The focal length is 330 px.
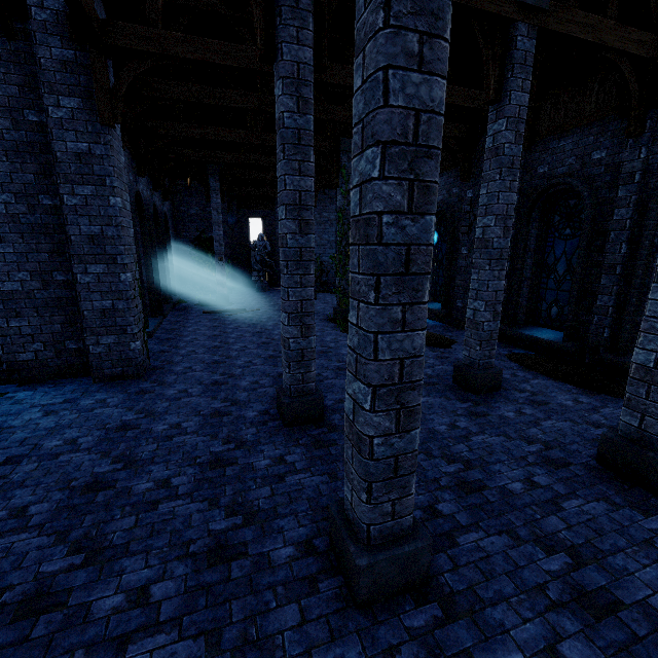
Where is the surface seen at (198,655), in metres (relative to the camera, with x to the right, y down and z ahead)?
(-0.97, 2.42, 2.44)

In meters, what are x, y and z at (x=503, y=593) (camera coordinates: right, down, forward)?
(1.53, 2.32, 2.89)

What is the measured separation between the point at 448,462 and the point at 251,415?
339 cm

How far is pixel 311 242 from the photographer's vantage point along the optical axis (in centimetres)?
509

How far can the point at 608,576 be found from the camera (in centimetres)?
305

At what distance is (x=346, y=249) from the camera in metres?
13.6

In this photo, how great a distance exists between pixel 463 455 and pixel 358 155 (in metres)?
4.35

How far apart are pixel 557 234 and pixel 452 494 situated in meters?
8.47

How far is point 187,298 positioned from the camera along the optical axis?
66.5 ft

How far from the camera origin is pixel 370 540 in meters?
2.75

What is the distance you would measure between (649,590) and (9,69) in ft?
39.0

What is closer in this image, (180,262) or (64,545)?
(64,545)

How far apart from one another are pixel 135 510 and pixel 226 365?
4927mm

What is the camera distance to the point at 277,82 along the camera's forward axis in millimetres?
4617

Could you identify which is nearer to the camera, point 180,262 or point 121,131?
point 121,131

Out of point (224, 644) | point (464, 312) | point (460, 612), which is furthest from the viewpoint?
point (464, 312)

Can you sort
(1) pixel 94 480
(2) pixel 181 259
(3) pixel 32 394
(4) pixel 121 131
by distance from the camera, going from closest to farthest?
(1) pixel 94 480 < (3) pixel 32 394 < (4) pixel 121 131 < (2) pixel 181 259

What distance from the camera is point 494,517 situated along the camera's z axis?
12.2ft

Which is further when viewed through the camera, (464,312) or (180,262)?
(180,262)

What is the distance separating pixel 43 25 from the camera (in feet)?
19.2

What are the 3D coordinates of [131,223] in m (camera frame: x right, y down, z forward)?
(-4.61, -2.45, 7.66)

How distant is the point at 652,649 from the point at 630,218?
7.91 meters

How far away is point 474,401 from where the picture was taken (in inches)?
259
